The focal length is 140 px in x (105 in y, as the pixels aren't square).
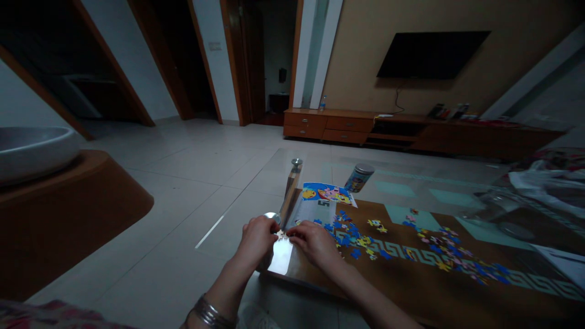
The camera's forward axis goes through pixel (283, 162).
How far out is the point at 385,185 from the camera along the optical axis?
514mm

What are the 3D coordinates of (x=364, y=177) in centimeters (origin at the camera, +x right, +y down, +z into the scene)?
(24.3, 6.0, 42.6)

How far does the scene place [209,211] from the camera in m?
0.838

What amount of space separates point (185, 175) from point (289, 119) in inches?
49.15

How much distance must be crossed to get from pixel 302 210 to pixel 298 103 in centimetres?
168.8

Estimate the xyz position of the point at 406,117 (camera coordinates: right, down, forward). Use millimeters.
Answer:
(1336, -638, 1538)

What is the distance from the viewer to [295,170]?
68.5 cm

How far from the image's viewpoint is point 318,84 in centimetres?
162.7

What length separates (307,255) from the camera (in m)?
0.262

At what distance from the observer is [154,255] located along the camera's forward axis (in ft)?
2.027

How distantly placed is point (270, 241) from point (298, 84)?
1.991 m

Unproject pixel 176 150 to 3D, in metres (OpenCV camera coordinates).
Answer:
(-1.092, -0.164, 1.458)

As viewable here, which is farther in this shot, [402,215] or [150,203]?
[150,203]

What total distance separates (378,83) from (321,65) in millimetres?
650

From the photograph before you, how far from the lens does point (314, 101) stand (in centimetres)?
170.2

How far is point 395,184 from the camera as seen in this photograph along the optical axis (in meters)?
0.519

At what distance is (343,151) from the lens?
64.73 inches

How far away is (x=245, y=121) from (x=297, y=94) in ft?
3.344

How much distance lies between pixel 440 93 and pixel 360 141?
3.058ft
